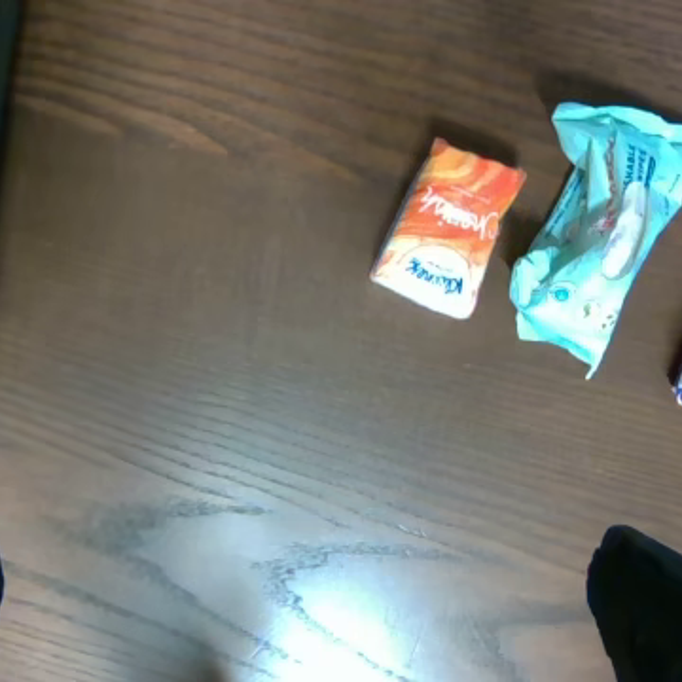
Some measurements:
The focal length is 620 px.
If a detector's box for the little orange packet @ column 432, row 262 landed squarely on the teal wrapper packet @ column 635, row 154, is the box displaced to the left or right of where it belongs? Return JSON.

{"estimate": "right"}

Suppose someone mistakenly exchanged the positions of the teal wrapper packet @ column 635, row 154 and the little orange packet @ column 432, row 262. Would the little orange packet @ column 432, row 262 end up on the left or right of the teal wrapper packet @ column 635, row 154 from this camera's view? Return JSON.

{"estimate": "right"}

